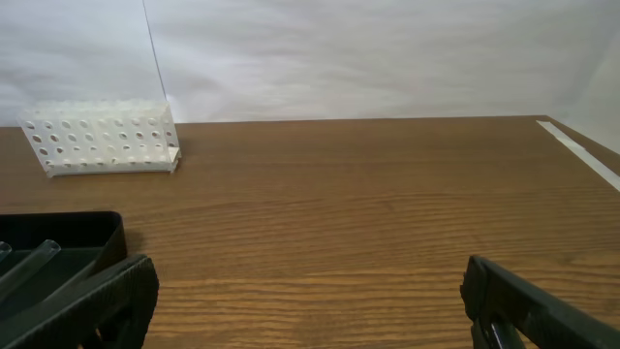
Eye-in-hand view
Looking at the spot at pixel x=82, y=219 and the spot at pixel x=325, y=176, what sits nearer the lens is the spot at pixel x=82, y=219.
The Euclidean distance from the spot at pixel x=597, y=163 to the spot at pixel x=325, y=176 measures 43.5 cm.
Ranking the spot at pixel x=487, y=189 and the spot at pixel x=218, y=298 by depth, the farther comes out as the spot at pixel x=487, y=189.
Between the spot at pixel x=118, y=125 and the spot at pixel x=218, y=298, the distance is 27.9 cm.
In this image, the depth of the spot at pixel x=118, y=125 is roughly 41.5 cm.
